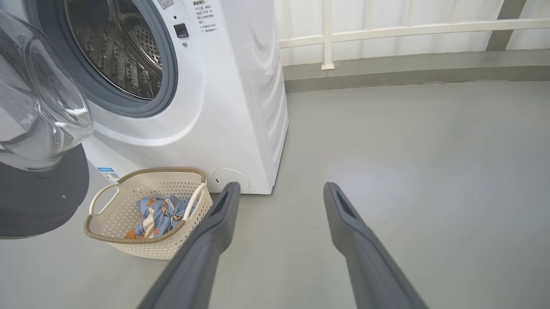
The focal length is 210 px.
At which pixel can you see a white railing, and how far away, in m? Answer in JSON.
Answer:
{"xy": [328, 26], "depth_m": 1.038}

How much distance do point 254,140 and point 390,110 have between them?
2.204ft

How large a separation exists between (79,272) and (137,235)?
0.192 m

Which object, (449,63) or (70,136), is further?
(449,63)

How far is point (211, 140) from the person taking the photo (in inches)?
19.99

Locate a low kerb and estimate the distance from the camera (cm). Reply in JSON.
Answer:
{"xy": [408, 68], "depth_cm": 101.6}

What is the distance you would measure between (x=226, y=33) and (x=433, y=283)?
1.914ft

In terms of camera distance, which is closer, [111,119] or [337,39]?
[111,119]

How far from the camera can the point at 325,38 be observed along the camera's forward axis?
107.5 cm

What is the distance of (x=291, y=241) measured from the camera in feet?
1.651

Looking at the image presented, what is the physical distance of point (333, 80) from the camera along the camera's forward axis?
3.611 feet

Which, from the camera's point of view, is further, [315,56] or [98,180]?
[315,56]

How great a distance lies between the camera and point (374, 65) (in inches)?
44.55

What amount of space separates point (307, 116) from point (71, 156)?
0.792 m

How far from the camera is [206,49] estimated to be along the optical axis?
1.210 feet

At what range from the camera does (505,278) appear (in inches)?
14.39

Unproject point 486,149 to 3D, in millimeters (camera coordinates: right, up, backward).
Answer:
(637, 9, -616)

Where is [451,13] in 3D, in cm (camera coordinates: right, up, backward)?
(81.5, 64.3, -93.5)

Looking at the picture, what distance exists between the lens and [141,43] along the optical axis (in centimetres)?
62.3
